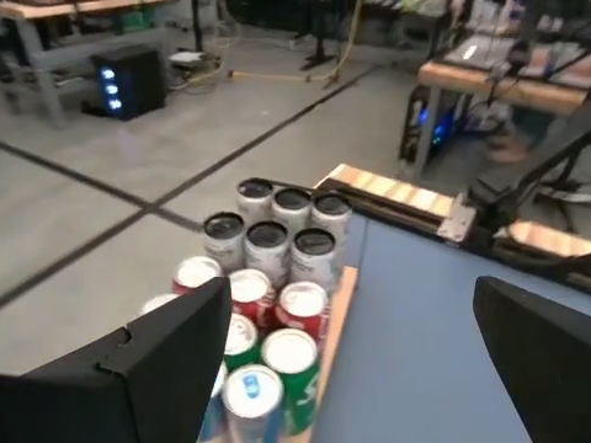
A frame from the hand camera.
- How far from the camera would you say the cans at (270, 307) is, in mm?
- 476 millimetres.
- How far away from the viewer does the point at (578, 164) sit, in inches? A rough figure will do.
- 104 inches.
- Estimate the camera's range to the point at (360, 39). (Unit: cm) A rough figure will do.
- 443 centimetres.
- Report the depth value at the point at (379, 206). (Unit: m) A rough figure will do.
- 0.94 metres.
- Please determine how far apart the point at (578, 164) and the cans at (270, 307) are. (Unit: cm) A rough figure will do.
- 299 centimetres.
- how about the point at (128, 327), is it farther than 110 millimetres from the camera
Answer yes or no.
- No.
